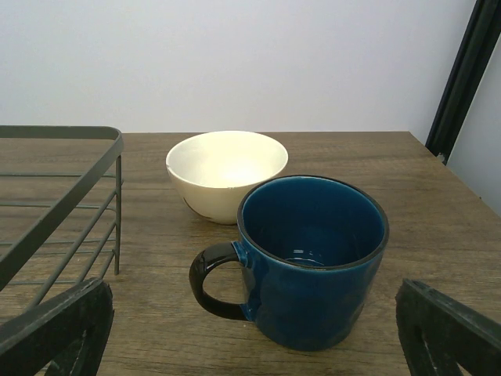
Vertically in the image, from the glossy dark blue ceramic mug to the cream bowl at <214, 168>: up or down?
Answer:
Up.
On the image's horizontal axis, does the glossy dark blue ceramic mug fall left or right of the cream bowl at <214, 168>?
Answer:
Right.
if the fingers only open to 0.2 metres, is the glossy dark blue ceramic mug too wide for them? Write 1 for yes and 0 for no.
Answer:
0
